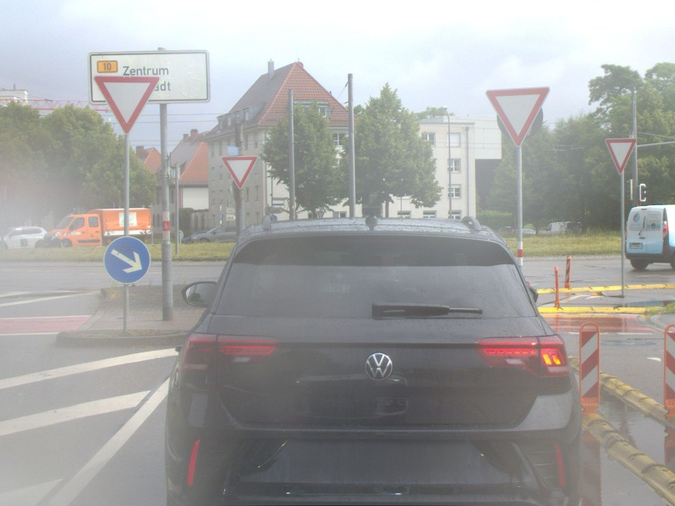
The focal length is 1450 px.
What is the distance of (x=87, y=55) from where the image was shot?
21997 mm

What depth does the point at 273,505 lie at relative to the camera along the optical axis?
5686 mm

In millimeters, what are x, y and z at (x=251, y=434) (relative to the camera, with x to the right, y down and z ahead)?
(-337, 705, 5670)

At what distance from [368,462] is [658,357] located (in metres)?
5.93

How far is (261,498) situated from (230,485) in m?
0.14

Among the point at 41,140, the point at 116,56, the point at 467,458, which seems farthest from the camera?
the point at 116,56

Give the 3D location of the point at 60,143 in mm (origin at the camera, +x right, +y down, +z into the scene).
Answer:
(-4227, -1659, 22097)

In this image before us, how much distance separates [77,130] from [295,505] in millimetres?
17111

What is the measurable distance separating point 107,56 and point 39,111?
134cm

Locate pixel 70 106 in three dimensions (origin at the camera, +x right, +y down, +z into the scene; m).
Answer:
(-4.09, -2.24, 22.17)

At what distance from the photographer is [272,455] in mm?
5649

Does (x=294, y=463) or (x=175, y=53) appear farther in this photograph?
(x=175, y=53)

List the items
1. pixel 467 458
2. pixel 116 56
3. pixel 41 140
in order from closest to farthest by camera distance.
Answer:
pixel 467 458, pixel 41 140, pixel 116 56

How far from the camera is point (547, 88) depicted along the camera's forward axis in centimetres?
1811

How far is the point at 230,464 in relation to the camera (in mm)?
5711

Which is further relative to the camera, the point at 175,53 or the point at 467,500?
the point at 175,53

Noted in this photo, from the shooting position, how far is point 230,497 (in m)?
5.68

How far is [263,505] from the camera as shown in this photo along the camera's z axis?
223 inches

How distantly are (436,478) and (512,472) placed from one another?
35cm

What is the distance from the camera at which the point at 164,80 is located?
22.2 meters

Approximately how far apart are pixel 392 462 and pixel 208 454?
0.72m

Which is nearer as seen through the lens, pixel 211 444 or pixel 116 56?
pixel 211 444

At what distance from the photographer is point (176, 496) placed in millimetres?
5669
